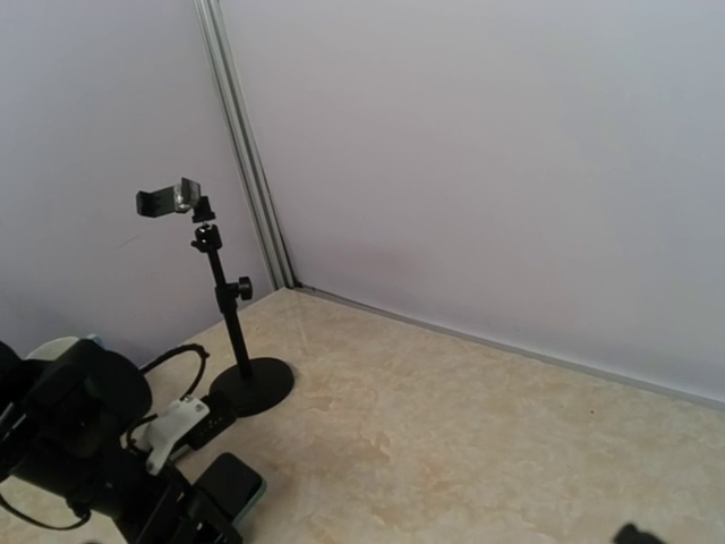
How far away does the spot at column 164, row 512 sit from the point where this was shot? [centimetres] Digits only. 42.4
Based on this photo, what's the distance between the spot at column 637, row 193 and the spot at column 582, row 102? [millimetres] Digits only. 102
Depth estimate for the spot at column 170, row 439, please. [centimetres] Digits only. 45.6
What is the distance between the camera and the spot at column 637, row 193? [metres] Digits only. 0.525
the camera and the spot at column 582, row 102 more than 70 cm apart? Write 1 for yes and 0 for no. 0
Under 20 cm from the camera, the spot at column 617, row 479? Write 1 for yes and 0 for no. 0
